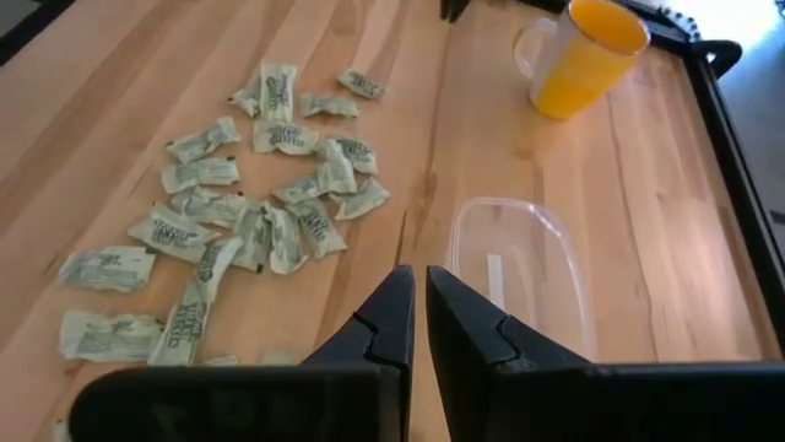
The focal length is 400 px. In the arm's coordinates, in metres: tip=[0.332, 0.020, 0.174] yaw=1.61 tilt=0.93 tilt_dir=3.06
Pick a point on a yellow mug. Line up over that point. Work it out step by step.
Yellow mug: at (586, 59)
Where the gripper would land: (362, 394)
Gap right in the picture ≈ 0.189 m
Gap up in the picture ≈ 0.283 m
Picture right, in the arm's axes = (cos(yaw), sin(yaw)) = (cos(1.61), sin(1.61)) = (-0.039, 0.999)
Picture up, in the arm's axes = (-sin(yaw), cos(yaw)) = (-0.999, -0.039)
Move = gap right · picture right + gap up · picture up = 0.189 · (-0.039, 0.999) + 0.283 · (-0.999, -0.039) = (-0.290, 0.178) m
New position = tip + move = (0.332, 0.020) + (-0.290, 0.178) = (0.042, 0.198) m
Distance to move = √((-0.290)² + 0.178²) = 0.340 m
Lined up before moving (within 0.02 m)? 0.340 ≥ 0.02, so no
